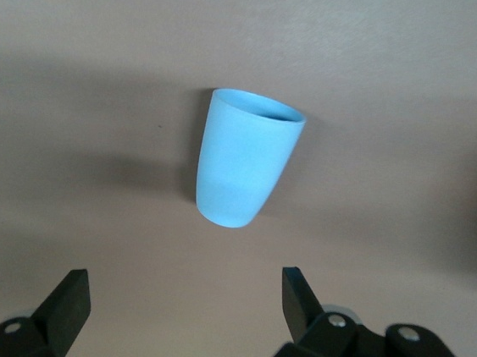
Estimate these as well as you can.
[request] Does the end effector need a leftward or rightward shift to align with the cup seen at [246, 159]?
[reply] right
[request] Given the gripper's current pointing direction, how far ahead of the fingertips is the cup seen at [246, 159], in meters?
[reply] 0.084 m
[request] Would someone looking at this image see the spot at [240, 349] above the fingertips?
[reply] no
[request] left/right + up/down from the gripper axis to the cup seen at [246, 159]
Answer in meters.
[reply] 0.040 m to the right, 0.047 m up
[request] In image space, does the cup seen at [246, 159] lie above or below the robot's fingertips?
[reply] above
